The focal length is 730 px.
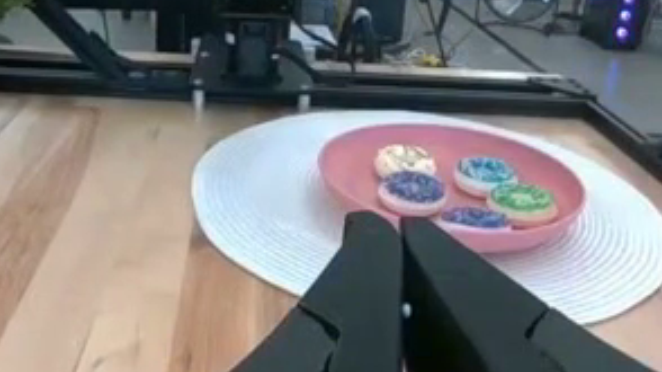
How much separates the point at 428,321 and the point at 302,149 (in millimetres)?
559

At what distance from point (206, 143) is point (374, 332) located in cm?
58.3

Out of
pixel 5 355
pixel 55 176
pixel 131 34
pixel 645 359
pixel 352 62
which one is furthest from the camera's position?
pixel 131 34

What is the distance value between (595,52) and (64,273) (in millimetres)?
3966

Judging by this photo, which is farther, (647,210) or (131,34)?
(131,34)

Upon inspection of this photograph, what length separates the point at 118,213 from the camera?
515 mm

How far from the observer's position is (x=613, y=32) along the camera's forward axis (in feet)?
13.055

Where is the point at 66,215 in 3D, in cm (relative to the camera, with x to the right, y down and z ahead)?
(-18.2, 1.9, 50.6)

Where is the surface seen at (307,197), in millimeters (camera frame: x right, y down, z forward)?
(-18, 7, 557)

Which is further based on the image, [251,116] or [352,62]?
[352,62]

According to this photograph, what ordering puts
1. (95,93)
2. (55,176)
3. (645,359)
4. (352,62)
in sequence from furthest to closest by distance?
1. (352,62)
2. (95,93)
3. (55,176)
4. (645,359)

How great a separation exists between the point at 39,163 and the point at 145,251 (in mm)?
166

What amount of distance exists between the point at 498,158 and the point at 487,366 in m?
0.550

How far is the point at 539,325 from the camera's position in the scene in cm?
7.2

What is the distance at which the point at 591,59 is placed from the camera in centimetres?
389.1

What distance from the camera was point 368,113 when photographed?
2.427 feet

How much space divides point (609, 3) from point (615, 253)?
383.1cm

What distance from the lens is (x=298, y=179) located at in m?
0.585

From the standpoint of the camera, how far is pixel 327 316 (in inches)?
2.93

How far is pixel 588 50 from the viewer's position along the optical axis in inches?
157.90

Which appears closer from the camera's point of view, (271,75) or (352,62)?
(271,75)

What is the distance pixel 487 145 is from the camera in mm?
616

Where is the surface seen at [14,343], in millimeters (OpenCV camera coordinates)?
(-161, 80, 379)
